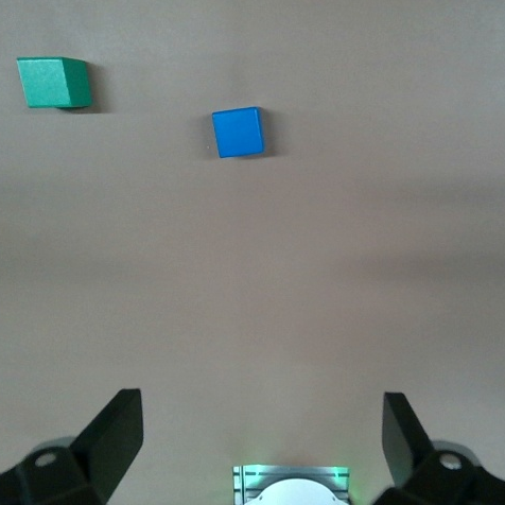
Does the blue block @ column 239, row 131 lie left or right of the jaws? -> left
In the camera on the hand, the blue block @ column 239, row 131 is how much up or down from the gripper center line? Answer in cm. Count down as positive. -> -15.8
The green block @ column 54, row 81 right of the gripper? (Y/N) -> N
How much do I need to move up or down, in my own frame, to center the gripper on the green block @ column 54, row 81? Answer in cm. Count down as positive. -> -20.8
Project the fingertip-to-blue block @ column 239, row 131 vector onto the approach axis: how long is it? Answer in cm. -> 30.7
How much reach is still needed along the approach axis to get level with the green block @ column 54, row 81? Answer in cm. -> 29.5
